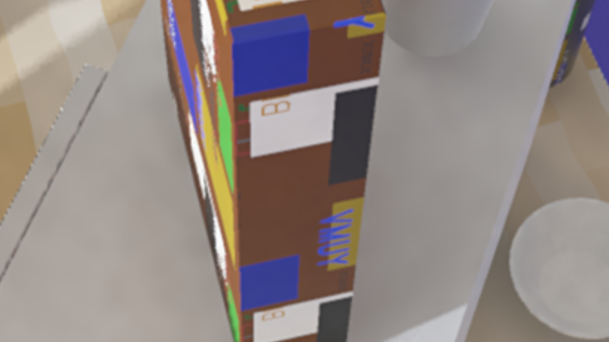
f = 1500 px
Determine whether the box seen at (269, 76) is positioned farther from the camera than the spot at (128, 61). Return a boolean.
False
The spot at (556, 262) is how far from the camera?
111.0 centimeters.
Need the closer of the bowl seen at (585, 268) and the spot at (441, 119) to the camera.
The spot at (441, 119) is nearer.
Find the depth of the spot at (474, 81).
About 84.5 centimeters.
